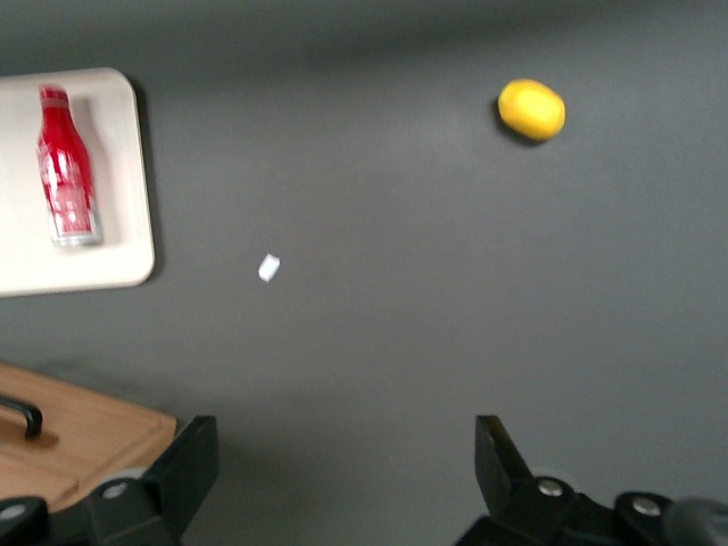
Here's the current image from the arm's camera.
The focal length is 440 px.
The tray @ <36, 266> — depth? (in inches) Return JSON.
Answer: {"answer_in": 22.5}
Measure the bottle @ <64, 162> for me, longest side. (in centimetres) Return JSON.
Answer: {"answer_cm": 19.5}
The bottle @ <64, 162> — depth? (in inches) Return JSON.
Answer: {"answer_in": 20.7}
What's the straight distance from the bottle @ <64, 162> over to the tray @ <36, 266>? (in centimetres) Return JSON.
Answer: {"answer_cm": 15.1}
